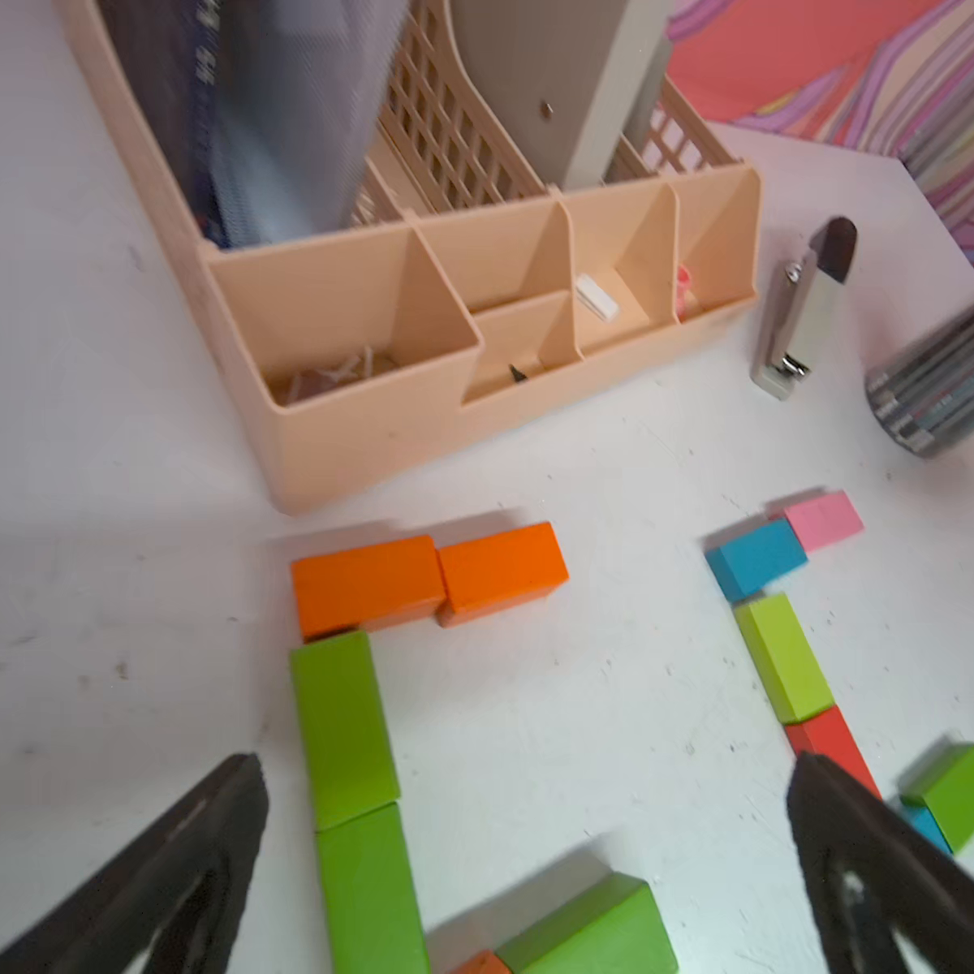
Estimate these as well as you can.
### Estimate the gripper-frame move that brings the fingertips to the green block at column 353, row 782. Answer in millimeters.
The gripper should go 59 millimeters left, 89 millimeters down and 64 millimeters forward.

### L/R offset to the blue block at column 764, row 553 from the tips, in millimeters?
About 142 millimeters right, I think.

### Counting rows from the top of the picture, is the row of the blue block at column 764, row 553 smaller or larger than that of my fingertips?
The row number is smaller for the blue block at column 764, row 553.

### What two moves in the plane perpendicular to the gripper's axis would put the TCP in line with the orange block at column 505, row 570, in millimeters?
Move 7 millimeters left and 56 millimeters down.

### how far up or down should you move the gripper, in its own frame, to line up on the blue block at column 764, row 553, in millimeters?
In the end effector's frame, the vertical correction needed to align with the blue block at column 764, row 553 is 90 millimeters down.

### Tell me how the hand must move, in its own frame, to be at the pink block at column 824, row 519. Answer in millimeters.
The TCP reaches the pink block at column 824, row 519 after a tool-frame translation of 191 millimeters right, 88 millimeters down and 232 millimeters forward.

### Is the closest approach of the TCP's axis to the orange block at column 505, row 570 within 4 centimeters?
No

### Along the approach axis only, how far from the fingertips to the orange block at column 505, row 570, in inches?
It's 5.4 inches.

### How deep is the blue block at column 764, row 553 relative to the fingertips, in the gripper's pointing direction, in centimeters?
About 20.1 centimeters, forward only.

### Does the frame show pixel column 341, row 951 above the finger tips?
No.

